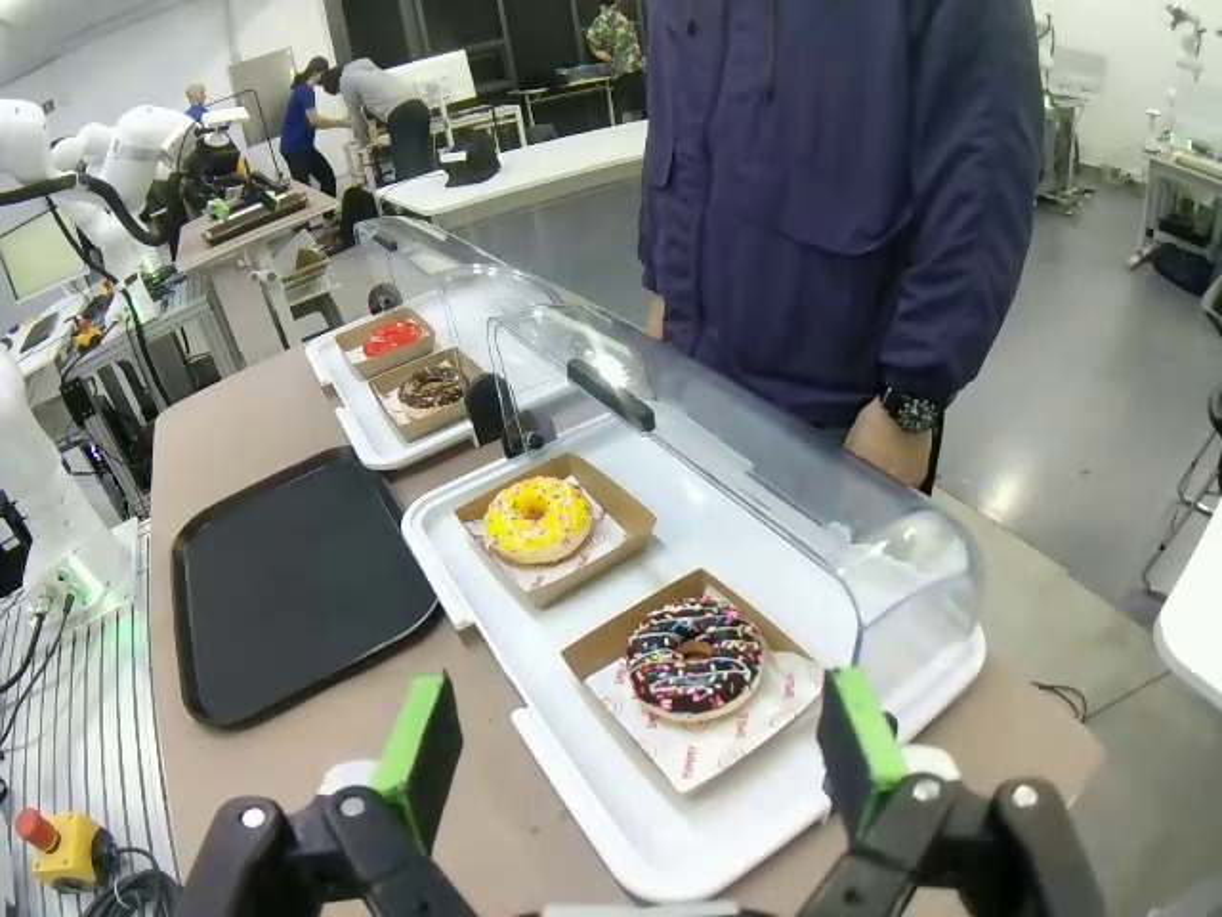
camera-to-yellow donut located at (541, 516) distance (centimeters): 60.3
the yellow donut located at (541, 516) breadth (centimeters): 9.6
